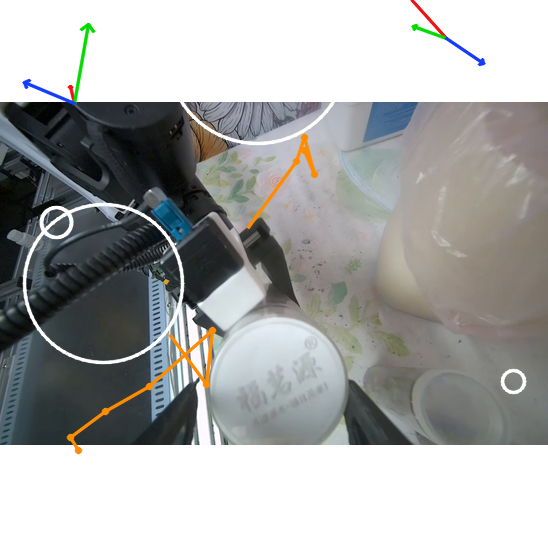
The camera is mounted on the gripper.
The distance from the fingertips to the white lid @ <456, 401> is 0.153 metres.
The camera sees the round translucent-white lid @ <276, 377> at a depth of 0.081 metres.
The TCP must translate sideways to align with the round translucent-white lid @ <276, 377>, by 0.003 metres to the right.
